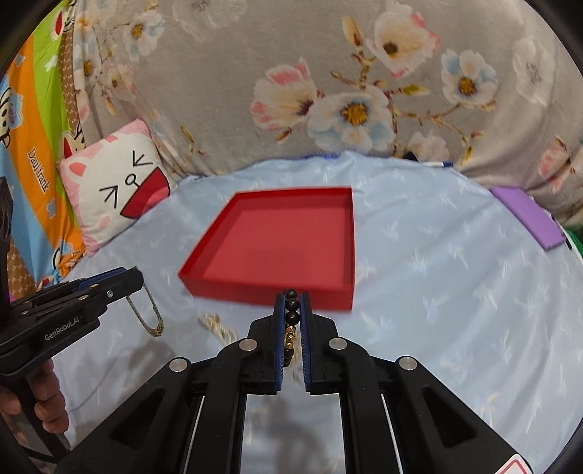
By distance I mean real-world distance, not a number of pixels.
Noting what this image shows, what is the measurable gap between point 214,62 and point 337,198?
0.456 meters

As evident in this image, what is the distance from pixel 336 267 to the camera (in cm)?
33.0

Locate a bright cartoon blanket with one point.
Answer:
(33, 146)

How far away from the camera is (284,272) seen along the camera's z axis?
0.338 metres

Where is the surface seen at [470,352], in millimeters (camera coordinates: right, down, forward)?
(212, 128, 184)

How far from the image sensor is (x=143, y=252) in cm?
43.3

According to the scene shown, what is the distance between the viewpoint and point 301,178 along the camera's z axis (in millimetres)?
517

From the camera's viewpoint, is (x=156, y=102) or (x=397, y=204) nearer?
(x=397, y=204)

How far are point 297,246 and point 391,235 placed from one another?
0.164 m

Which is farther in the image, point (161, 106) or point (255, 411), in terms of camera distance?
point (161, 106)

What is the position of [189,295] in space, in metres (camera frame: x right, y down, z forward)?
(-0.164, 0.080, 0.325)

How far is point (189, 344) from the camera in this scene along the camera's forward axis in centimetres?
25.7

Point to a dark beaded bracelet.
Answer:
(292, 315)

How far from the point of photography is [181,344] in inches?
10.12

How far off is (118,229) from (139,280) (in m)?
0.536

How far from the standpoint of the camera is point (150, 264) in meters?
0.400

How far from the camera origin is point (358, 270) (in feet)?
1.046

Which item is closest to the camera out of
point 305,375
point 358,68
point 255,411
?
point 305,375

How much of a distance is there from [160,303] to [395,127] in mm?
641
